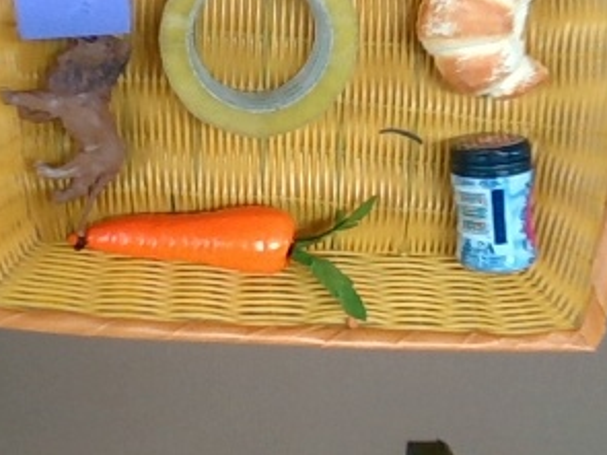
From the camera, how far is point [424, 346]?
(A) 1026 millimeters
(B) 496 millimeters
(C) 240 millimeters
(B)
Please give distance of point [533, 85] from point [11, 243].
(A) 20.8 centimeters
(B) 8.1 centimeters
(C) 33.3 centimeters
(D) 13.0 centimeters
(C)
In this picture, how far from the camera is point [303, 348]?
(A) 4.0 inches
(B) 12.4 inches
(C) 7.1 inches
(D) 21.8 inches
(D)
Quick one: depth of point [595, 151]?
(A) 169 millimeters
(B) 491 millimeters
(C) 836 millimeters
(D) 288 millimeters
(B)
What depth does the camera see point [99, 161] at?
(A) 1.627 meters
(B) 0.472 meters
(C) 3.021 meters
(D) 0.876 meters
(B)
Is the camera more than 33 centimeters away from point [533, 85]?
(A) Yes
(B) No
(A)
